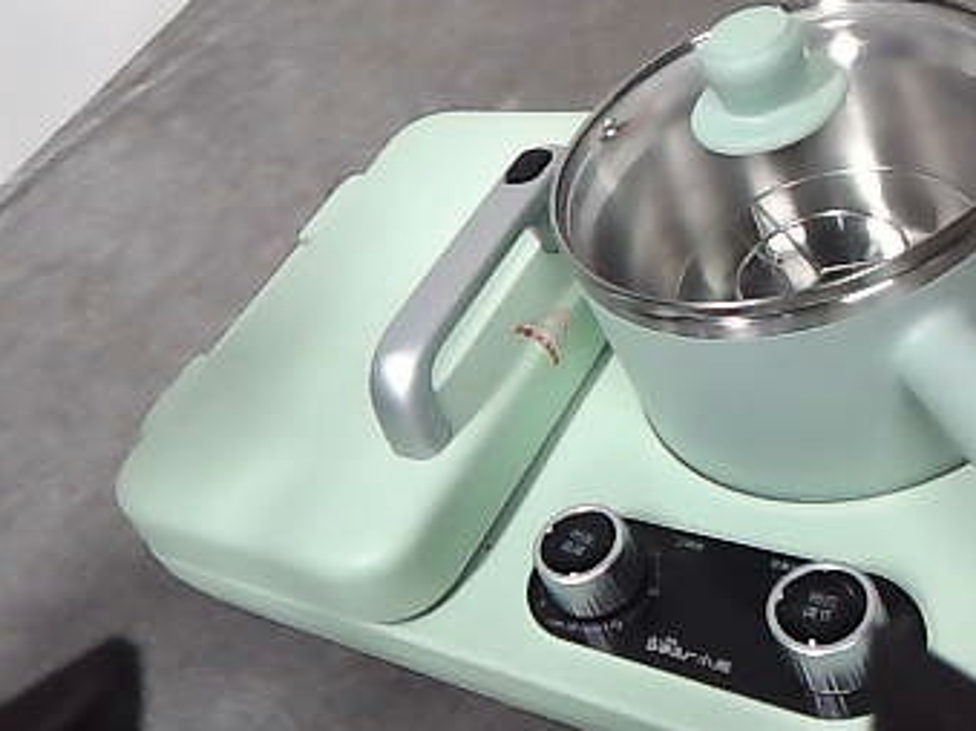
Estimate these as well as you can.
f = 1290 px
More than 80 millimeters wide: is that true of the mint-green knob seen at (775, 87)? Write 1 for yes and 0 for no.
0
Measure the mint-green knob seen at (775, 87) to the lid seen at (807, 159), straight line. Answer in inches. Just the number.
1.8
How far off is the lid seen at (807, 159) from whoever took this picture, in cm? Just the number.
42.0
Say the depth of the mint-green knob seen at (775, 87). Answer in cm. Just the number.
38.2
